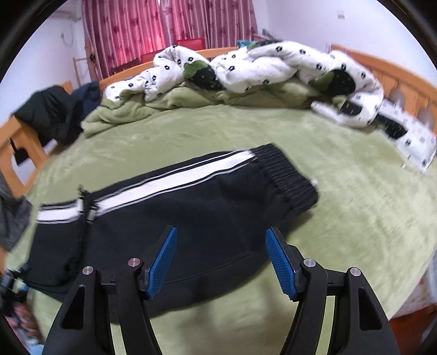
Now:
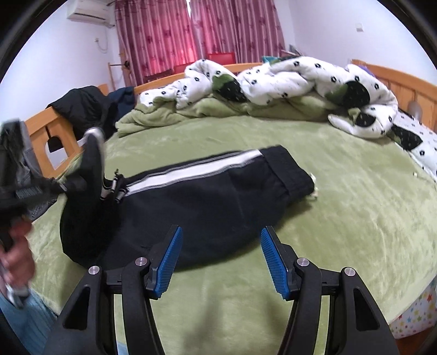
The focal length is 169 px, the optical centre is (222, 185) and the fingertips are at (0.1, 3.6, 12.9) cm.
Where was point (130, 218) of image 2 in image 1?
[106, 242]
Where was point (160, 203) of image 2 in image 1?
[139, 221]
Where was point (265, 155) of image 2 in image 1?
[258, 158]
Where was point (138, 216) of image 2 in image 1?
[116, 239]
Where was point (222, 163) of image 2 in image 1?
[208, 169]
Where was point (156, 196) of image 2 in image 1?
[133, 213]
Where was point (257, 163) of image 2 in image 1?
[249, 168]
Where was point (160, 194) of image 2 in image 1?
[138, 210]
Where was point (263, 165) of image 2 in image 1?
[257, 171]
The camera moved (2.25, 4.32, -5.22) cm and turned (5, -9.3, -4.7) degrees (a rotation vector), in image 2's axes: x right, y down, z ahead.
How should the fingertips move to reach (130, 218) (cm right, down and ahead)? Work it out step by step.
Same point in image 1: (106, 242)
Lens distortion: too large to triangulate
Depth ≈ 27.6 cm
Right of the camera ≈ -17.1 cm
Down from the camera ≈ 6.0 cm
From the fingertips = (right, down, depth) - fingertips = (-17.1, 6.0, 27.6) - (0.1, 3.6, 12.9) = (-17.2, 2.4, 14.7) cm
Between the fingers? no
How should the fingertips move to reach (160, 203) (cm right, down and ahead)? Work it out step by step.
Same point in image 1: (139, 221)
Lens distortion: too large to triangulate
Depth ≈ 29.8 cm
Right of the camera ≈ -11.5 cm
Down from the camera ≈ 3.2 cm
From the fingertips = (right, down, depth) - fingertips = (-11.5, 3.2, 29.8) - (0.1, 3.6, 12.9) = (-11.6, -0.4, 16.9) cm
Between the fingers? no
